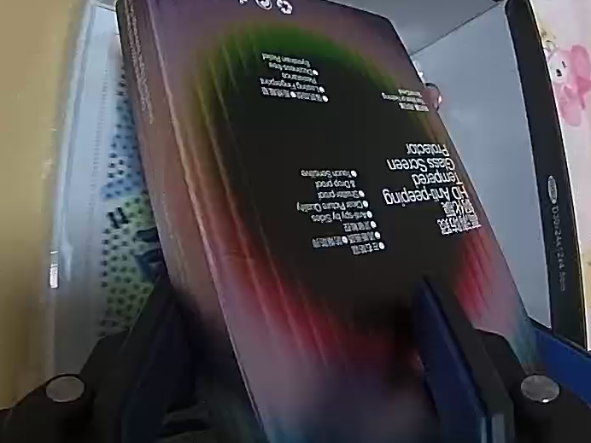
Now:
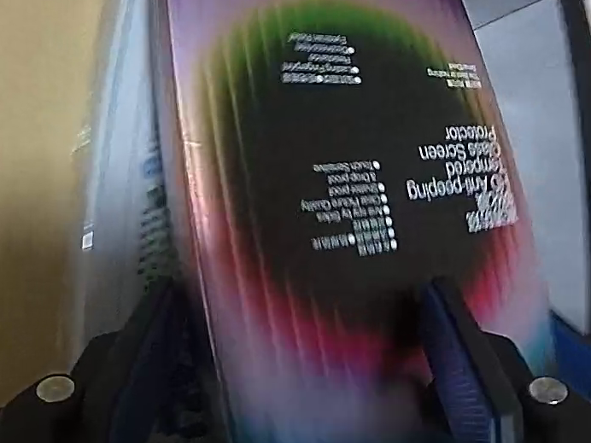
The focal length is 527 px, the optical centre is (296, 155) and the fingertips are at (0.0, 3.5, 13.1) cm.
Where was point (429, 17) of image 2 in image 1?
[374, 49]
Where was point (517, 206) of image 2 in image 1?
[477, 213]
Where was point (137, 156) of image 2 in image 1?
[97, 182]
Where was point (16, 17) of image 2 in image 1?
out of view
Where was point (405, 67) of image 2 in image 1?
[363, 90]
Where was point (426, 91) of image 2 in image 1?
[384, 111]
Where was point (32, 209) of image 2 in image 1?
[7, 233]
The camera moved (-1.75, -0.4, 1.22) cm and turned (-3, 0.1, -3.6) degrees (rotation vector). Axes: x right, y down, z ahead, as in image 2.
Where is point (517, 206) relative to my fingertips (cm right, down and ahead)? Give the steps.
Same point in image 1: (477, 213)
Lens distortion: too large to triangulate
Depth by eye ≈ 15.0 cm
Right of the camera ≈ 6.7 cm
Down from the camera ≈ 1.5 cm
From the fingertips = (right, down, depth) − fingertips = (6.7, 1.5, 15.0) − (0.0, 3.5, 13.1) = (6.7, -2.0, 1.9) cm
Between the fingers? no
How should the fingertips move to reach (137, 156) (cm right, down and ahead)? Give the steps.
Same point in image 1: (97, 182)
Lens distortion: too large to triangulate
Depth by eye ≈ 14.3 cm
Right of the camera ≈ -4.5 cm
Down from the camera ≈ 0.0 cm
From the fingertips = (right, down, depth) − fingertips = (-4.5, 0.0, 14.3) − (0.0, 3.5, 13.1) = (-4.5, -3.5, 1.2) cm
Between the fingers? no
